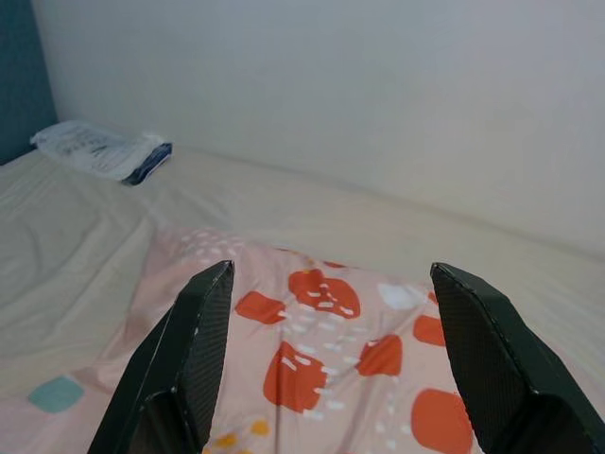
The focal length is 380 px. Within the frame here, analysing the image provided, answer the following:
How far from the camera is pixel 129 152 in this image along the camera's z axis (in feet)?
3.14

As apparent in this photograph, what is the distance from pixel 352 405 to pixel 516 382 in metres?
0.32

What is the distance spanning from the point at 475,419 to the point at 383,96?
84.5 cm

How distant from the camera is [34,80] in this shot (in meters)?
0.91

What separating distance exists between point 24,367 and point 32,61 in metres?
0.73

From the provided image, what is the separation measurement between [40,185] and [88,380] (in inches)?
25.12

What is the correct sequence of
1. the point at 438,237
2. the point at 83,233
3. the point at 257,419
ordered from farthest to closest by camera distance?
the point at 438,237
the point at 83,233
the point at 257,419

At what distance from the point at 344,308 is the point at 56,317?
43.1cm

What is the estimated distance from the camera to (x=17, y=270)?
0.64 meters

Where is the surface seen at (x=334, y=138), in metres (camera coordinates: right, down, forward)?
(0.080, -0.203, 0.931)

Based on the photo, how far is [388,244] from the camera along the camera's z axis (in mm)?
842

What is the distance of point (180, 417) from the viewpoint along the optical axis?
70 millimetres

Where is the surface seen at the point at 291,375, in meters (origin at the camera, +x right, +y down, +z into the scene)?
(-0.009, 0.145, 0.368)

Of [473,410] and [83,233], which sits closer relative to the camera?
[473,410]

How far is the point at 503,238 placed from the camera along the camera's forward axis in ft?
3.15

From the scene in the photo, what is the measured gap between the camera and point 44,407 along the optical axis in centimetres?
34.2

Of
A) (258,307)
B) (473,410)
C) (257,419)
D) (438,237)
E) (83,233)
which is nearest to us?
(473,410)

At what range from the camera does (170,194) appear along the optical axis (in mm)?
852

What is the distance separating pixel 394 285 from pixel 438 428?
17.4 cm

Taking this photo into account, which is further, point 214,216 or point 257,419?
point 214,216

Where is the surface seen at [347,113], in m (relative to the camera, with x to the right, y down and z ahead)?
(0.107, -0.252, 0.889)

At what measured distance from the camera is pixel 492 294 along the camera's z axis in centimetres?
8.8

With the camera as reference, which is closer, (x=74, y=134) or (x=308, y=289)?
(x=308, y=289)
